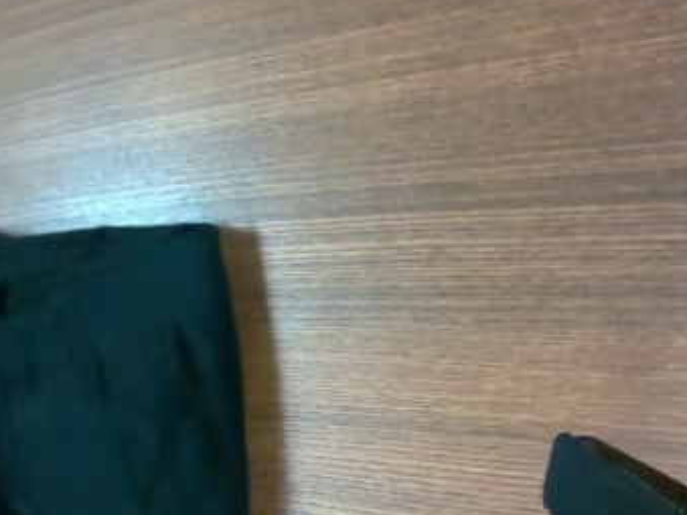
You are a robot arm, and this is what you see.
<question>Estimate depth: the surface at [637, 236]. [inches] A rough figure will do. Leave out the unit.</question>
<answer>11</answer>
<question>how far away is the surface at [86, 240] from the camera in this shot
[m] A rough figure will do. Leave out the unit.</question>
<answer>0.37</answer>
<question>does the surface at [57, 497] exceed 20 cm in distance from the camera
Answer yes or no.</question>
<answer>yes</answer>
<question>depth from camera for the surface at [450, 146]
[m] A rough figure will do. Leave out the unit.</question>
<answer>0.31</answer>
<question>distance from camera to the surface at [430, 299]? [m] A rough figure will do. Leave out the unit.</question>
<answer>0.31</answer>
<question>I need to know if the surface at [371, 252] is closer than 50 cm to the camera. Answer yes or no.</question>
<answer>yes</answer>
